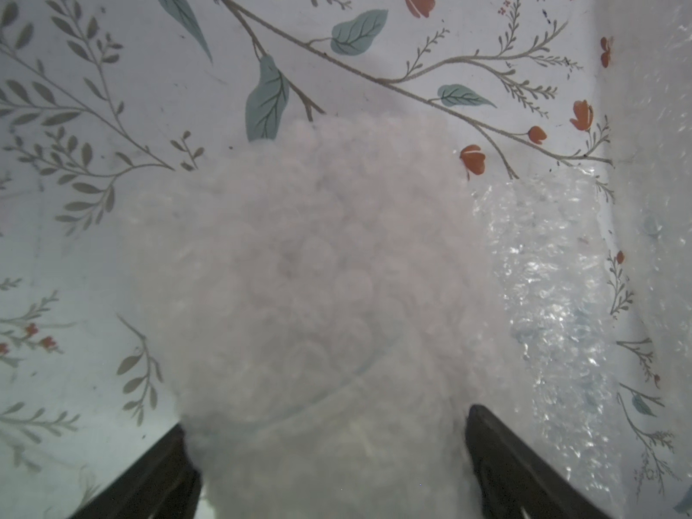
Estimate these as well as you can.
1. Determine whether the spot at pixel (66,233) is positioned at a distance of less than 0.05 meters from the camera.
No
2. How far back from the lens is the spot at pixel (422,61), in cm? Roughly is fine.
13 centimeters
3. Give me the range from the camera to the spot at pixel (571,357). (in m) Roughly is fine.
0.15 meters
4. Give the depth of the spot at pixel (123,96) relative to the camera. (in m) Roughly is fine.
0.11 meters
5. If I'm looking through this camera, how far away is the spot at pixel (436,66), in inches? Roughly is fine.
5 inches
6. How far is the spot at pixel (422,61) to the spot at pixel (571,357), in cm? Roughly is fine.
16 centimeters
